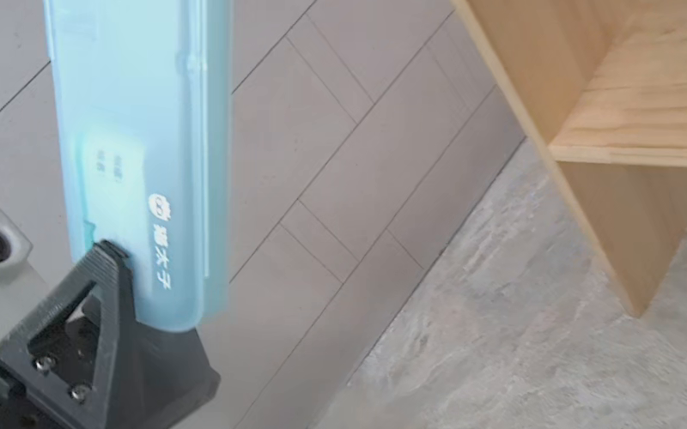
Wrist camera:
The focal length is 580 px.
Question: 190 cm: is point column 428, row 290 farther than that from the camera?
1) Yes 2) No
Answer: 2)

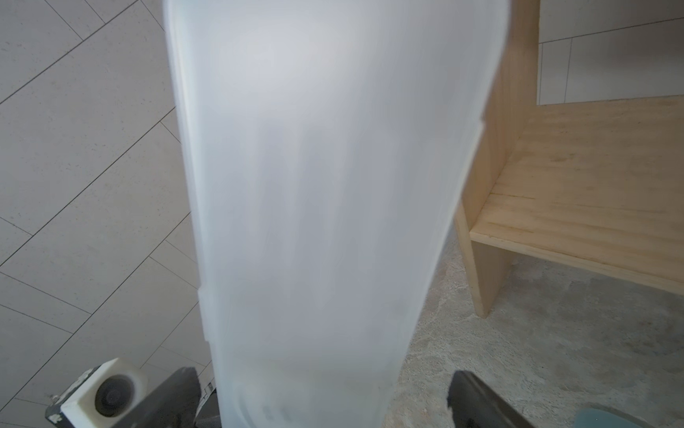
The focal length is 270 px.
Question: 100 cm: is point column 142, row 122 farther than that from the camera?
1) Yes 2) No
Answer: 2)

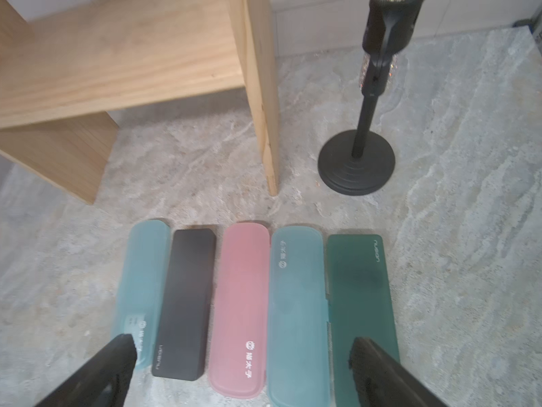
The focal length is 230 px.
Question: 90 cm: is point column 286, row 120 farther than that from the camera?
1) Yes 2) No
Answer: 2)

